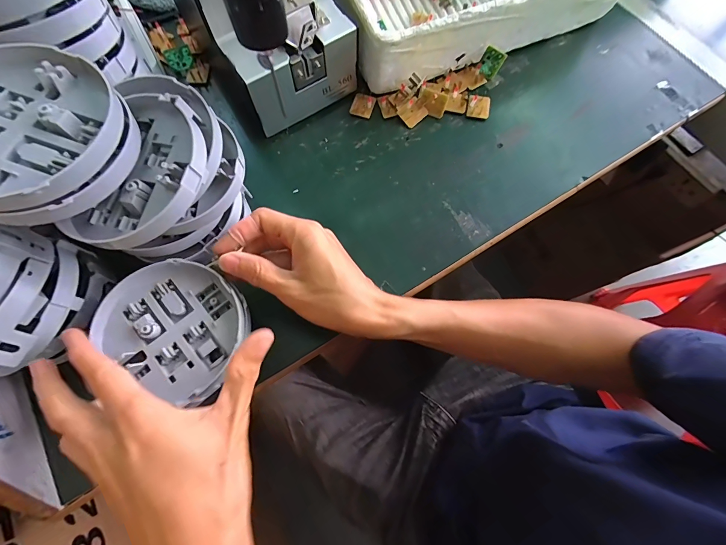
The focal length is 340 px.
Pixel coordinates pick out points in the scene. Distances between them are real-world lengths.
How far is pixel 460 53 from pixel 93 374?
17.42 inches

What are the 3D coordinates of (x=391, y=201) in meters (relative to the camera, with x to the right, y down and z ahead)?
(0.030, -0.075, 0.356)

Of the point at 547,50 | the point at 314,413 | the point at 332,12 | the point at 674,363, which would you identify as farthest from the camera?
the point at 314,413

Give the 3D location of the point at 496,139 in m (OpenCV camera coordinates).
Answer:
(0.147, -0.147, 0.376)

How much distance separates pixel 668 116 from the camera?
1.242ft

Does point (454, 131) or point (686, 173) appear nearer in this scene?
point (454, 131)

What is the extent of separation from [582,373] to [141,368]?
35.3 centimetres

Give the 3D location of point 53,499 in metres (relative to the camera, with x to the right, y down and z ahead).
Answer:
(-0.240, 0.176, 0.262)

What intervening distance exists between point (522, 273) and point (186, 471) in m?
1.108

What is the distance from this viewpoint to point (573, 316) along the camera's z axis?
0.283m

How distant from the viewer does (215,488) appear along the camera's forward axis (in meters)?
0.185

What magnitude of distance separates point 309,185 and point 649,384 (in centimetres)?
34.5

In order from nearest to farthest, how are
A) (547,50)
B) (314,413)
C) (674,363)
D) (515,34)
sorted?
(674,363) < (515,34) < (547,50) < (314,413)

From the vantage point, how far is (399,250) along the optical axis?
339 mm

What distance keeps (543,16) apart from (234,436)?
50.0cm

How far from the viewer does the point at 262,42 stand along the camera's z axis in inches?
8.31

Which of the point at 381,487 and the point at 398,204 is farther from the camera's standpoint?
the point at 381,487

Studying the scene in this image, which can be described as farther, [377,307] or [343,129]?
[343,129]

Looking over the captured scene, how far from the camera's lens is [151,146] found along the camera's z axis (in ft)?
0.747

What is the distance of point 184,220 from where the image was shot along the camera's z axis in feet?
0.834

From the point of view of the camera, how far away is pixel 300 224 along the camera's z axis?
0.844ft

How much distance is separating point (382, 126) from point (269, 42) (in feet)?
0.633

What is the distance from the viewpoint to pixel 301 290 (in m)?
0.249
